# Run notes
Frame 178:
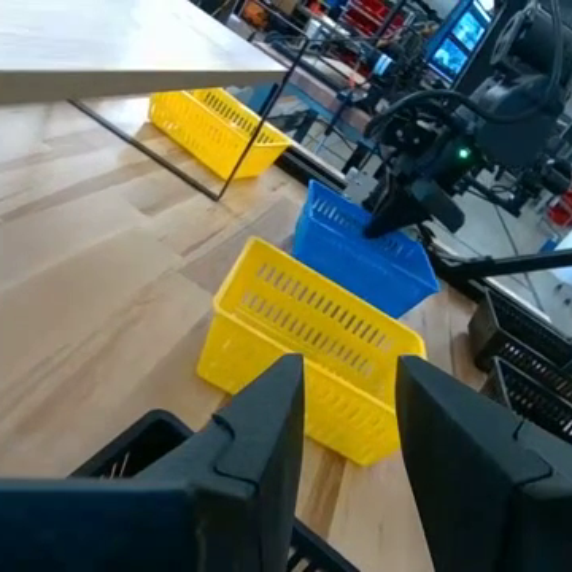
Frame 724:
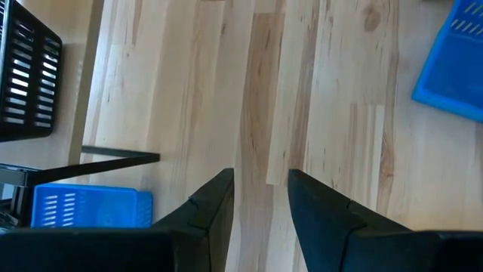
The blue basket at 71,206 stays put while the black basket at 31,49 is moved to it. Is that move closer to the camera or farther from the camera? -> farther
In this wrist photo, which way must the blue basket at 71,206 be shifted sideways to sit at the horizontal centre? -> right
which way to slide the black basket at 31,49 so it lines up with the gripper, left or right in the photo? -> right
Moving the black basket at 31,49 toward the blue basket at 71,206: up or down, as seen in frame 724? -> down
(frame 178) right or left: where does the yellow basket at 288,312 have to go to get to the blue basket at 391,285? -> right
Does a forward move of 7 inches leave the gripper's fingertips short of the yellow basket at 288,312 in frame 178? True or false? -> true
